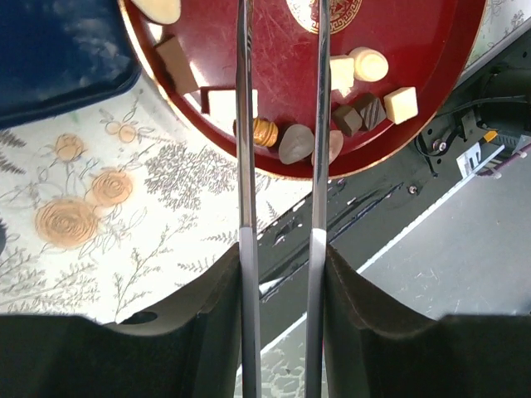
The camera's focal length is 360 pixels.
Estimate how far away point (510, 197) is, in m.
0.482
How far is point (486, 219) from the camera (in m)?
0.477
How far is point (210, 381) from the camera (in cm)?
7.9
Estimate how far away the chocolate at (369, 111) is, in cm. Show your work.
Real span ≈ 2.9 cm
Edges: (362, 96), (376, 125)
Apparent span = √((376 − 362)² + (125 − 96)²) = 32 px
Distance = focal length × real span ÷ apparent span = 360 × 2.9 ÷ 32 = 32.6 cm
